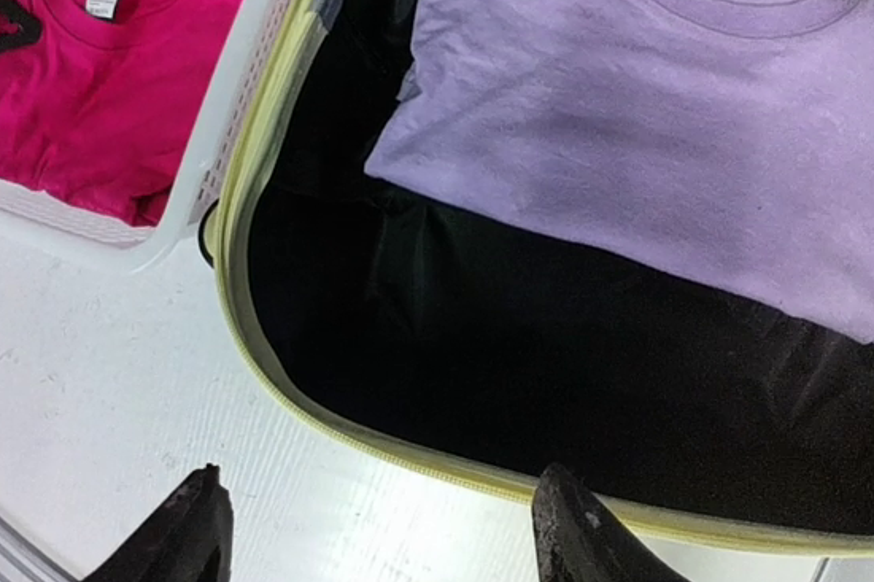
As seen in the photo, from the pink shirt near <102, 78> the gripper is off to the right.
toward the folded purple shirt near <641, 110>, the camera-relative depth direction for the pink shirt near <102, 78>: closer
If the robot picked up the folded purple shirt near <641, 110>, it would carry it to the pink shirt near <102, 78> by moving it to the left in the frame.
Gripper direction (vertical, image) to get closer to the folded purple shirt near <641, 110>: up.
